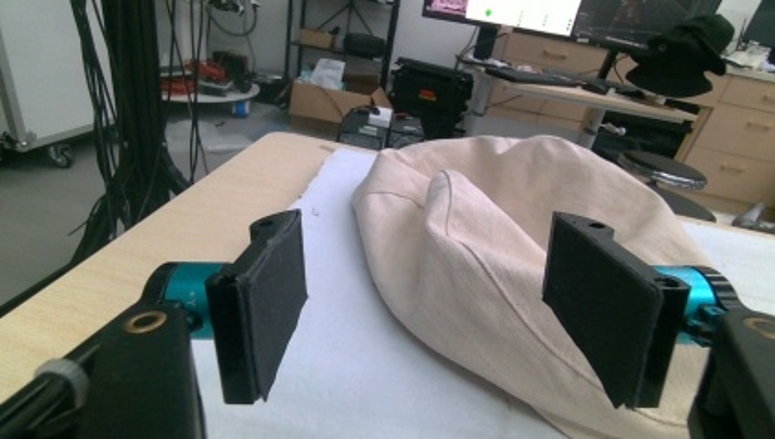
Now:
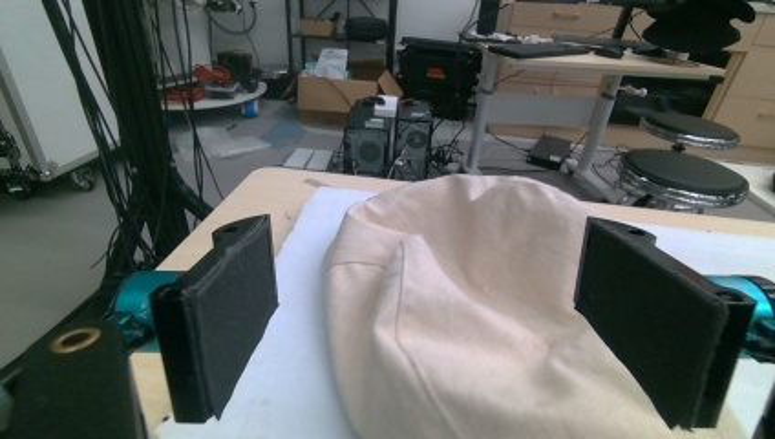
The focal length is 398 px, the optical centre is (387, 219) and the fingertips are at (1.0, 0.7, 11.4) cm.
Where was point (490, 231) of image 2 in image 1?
[516, 181]
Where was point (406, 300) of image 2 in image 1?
[455, 205]
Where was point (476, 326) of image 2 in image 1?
[514, 240]
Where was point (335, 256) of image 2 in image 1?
[369, 187]
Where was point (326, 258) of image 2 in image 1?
[357, 193]
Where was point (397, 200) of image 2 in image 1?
[424, 152]
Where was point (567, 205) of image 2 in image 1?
[591, 158]
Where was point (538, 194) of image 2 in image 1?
[564, 148]
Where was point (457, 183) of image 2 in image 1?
[482, 142]
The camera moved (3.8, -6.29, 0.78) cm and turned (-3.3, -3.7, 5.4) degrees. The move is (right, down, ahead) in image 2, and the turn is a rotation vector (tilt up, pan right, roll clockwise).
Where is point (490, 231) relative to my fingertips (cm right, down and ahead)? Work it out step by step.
In image 1: (516, 181)
Lens distortion: small
Without the rotation = (516, 181) rotated by (3.3, 3.7, -5.4) degrees = (541, 143)
Parallax in y = 143 − 231 = -88 px
Pixels from centre = 143 − 219 = -76 px
Depth = (focal length × move down − pixels from centre × move ahead) ÷ parallax = (398 × (-6.29) − (-76) × 0.78) ÷ (-88) = (-2503.42 − (-59.28)) ÷ (-88) = -2444.14 ÷ (-88) = 27.8 cm
Right of the camera = (x − centre x) × depth ÷ focal length = (490 − 387) × 27.8 ÷ 398 = 7.2 cm
Down from the camera = (y − centre y) × depth ÷ focal length = (231 − 219) × 27.8 ÷ 398 = 0.8 cm
Offset = (right, down, depth) − fingertips = (7.2, 0.8, 27.8) − (1.0, 0.7, 11.4) = (6.2, 0.1, 16.4) cm
Is that point where the fingertips would close? no
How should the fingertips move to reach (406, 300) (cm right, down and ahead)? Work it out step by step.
In image 1: (455, 205)
Lens distortion: small
Without the rotation = (455, 205) rotated by (3.3, 3.7, -5.4) degrees = (479, 174)
Parallax in y = 174 − 300 = -126 px
Pixels from centre = 174 − 219 = -45 px
Depth = (focal length × move down − pixels from centre × move ahead) ÷ parallax = (398 × (-6.29) − (-45) × 0.78) ÷ (-126) = (-2503.42 − (-35.1)) ÷ (-126) = -2468.32 ÷ (-126) = 19.6 cm
Right of the camera = (x − centre x) × depth ÷ focal length = (406 − 387) × 19.6 ÷ 398 = 0.9 cm
Down from the camera = (y − centre y) × depth ÷ focal length = (300 − 219) × 19.6 ÷ 398 = 4.0 cm
Offset = (right, down, depth) − fingertips = (0.9, 4.0, 19.6) − (1.0, 0.7, 11.4) = (-0.1, 3.3, 8.2) cm
Is that point where the fingertips would close? no
